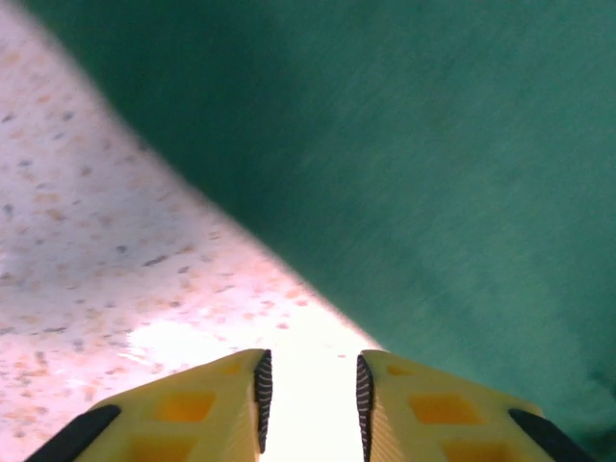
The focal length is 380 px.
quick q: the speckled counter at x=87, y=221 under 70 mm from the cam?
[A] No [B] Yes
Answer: [A] No
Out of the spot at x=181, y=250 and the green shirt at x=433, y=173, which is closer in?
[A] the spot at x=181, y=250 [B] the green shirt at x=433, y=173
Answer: [A] the spot at x=181, y=250
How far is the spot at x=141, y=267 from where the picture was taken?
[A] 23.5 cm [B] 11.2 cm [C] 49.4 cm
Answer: [B] 11.2 cm
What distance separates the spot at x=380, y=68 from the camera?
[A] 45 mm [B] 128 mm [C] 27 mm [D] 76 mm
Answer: [B] 128 mm
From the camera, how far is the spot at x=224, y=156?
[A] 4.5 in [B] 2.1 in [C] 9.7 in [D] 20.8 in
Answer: [A] 4.5 in
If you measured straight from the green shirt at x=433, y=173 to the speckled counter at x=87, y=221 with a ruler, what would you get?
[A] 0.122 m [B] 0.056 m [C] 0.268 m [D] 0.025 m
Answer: [A] 0.122 m
